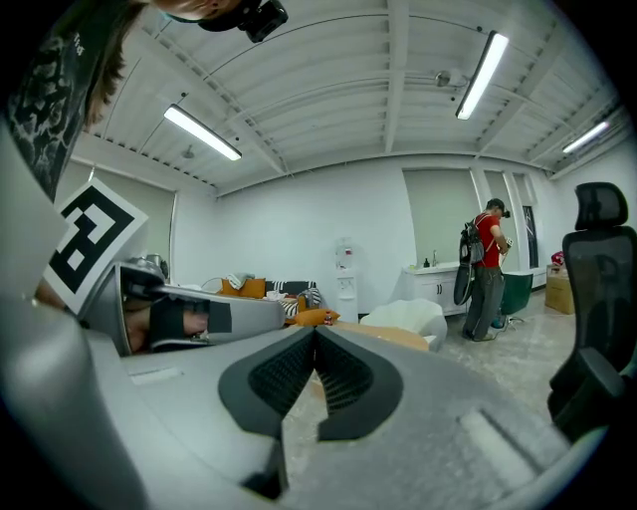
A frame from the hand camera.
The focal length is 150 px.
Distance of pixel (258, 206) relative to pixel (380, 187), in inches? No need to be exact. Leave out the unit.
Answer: 92
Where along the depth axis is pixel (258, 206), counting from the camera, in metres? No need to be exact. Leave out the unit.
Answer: 2.89
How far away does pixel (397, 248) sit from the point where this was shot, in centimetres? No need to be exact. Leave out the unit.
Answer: 213
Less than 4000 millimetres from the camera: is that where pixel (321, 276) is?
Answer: yep
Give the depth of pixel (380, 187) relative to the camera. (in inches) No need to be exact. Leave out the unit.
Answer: 89
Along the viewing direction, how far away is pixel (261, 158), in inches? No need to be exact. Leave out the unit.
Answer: 94
